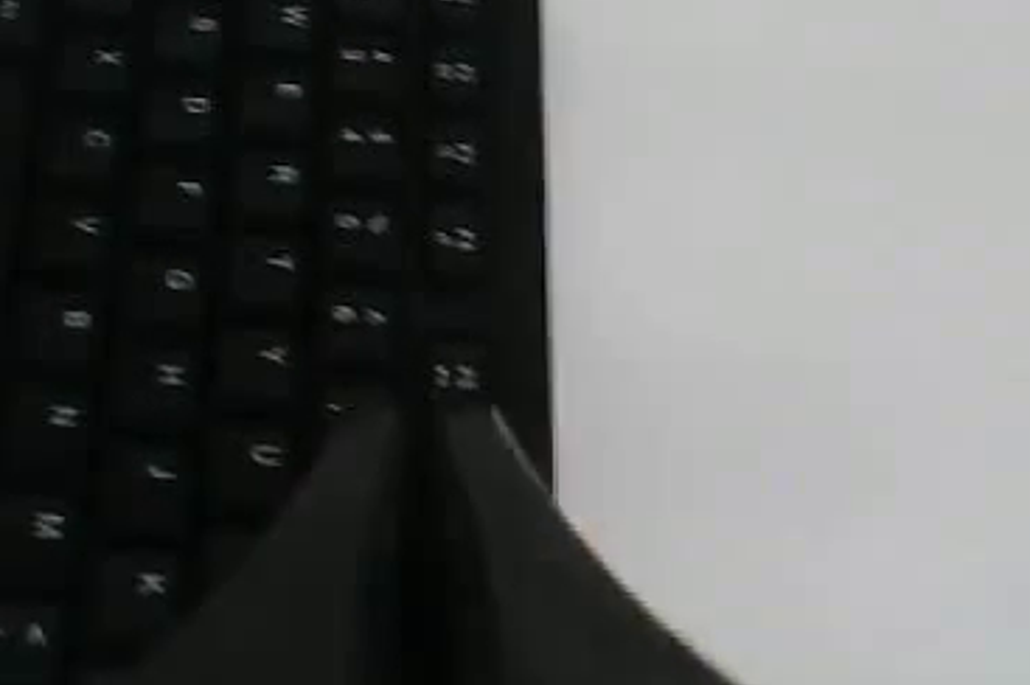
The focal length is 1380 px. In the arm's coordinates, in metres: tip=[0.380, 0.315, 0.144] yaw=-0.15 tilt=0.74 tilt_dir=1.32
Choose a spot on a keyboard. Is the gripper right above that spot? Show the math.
Keyboard: at (186, 183)
Spot straight below the gripper: (312, 665)
Offset right in the picture ≈ -0.030 m
Offset up in the picture ≈ 0.091 m
Picture right, in the arm's axes = (cos(yaw), sin(yaw)) = (cos(-0.15), sin(-0.15)) = (0.989, -0.149)
Picture up, in the arm's axes = (-sin(yaw), cos(yaw)) = (0.149, 0.989)
Move = offset right × picture right + offset up × picture up = -0.030 × (0.989, -0.149) + 0.091 × (0.149, 0.989) = (-0.016, 0.094) m
Goal = tip + move = (0.380, 0.315) + (-0.016, 0.094) = (0.364, 0.409) m
Length of the move = √((-0.016)² + 0.094²) = 0.095 m
Lined up (within 0.02 m)? 0.095 ≥ 0.02, so no
